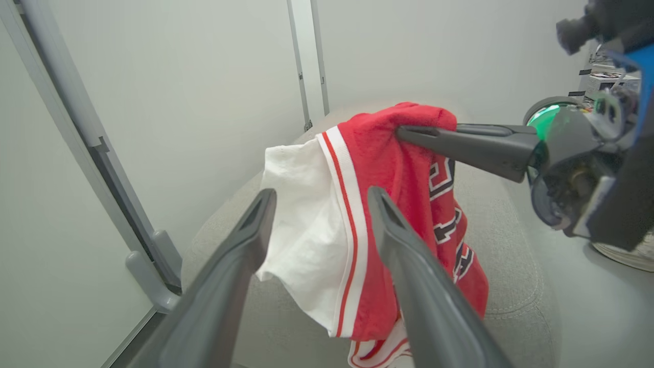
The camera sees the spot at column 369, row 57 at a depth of 128.0 cm.
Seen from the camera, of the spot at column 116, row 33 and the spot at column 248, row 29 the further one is the spot at column 248, row 29.
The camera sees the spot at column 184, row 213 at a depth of 72.4 cm.
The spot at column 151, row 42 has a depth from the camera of 59.7 cm.
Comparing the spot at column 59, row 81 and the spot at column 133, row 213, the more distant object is the spot at column 133, row 213.
